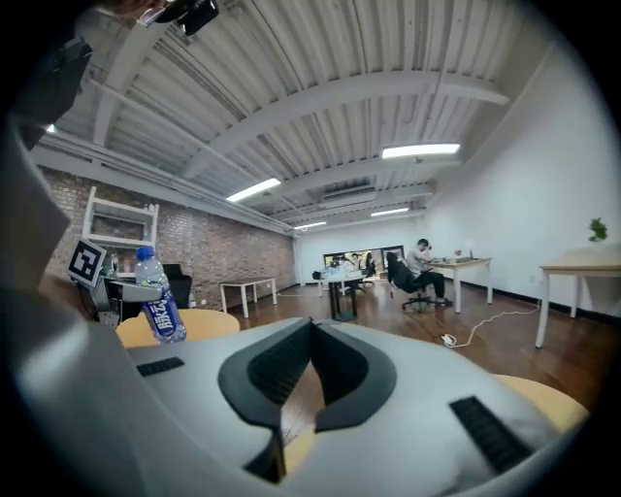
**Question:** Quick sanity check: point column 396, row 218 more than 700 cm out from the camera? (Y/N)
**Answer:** N

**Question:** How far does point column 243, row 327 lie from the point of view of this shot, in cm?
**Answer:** 213.1 cm

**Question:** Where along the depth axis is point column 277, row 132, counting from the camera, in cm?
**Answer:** 175.9 cm

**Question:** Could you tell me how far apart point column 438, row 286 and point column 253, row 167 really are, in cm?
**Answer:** 388.9 cm

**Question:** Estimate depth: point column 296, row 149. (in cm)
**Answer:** 217.5 cm

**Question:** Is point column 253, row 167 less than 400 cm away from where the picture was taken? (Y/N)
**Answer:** Y

